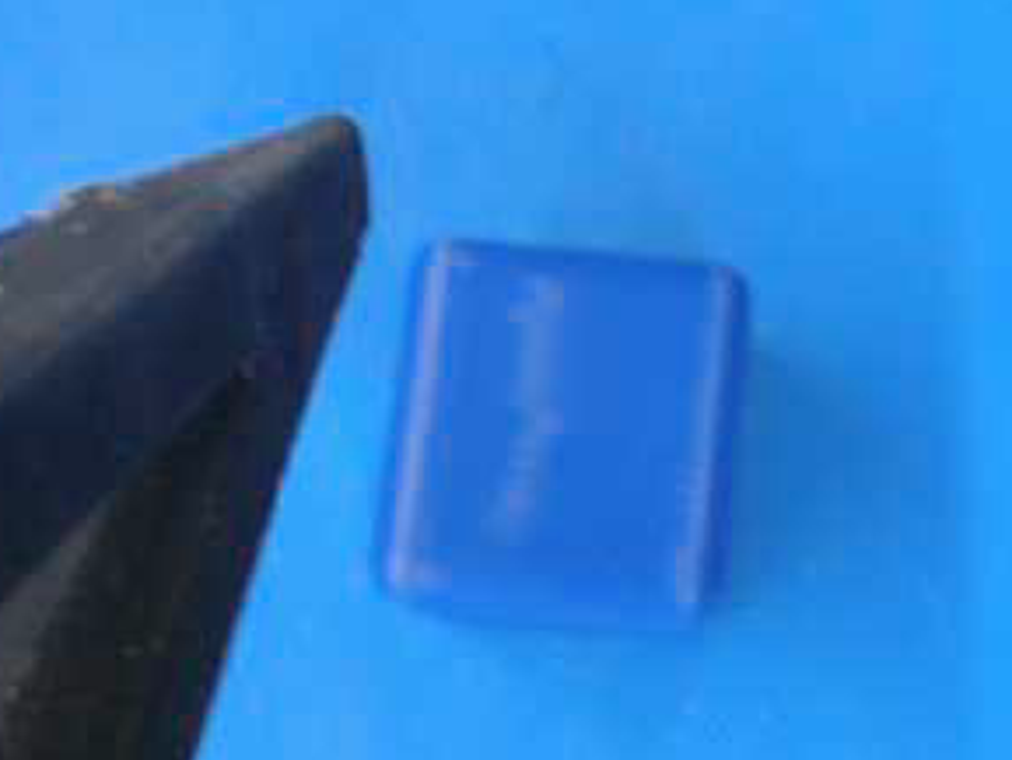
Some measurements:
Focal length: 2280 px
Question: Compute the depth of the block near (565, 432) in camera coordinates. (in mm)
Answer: approximately 258 millimetres

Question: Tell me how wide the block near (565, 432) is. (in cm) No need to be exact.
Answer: approximately 4 centimetres

